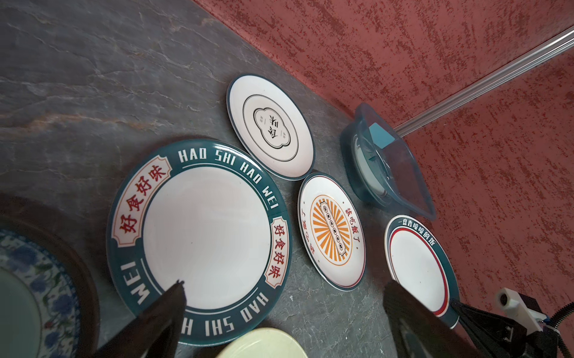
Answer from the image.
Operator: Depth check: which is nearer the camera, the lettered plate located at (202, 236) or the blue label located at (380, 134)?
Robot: The lettered plate
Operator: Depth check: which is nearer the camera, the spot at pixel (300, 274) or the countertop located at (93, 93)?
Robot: The countertop located at (93, 93)
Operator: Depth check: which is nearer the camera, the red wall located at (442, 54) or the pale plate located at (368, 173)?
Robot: The pale plate
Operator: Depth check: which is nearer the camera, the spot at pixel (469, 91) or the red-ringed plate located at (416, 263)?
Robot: The red-ringed plate located at (416, 263)
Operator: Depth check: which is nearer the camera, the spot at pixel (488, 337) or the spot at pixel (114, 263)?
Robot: The spot at pixel (114, 263)
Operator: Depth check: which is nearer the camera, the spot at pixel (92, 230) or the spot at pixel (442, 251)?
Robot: The spot at pixel (92, 230)
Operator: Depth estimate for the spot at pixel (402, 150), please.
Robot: 66.7 cm
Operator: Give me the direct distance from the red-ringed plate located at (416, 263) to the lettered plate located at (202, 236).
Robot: 38.2 cm
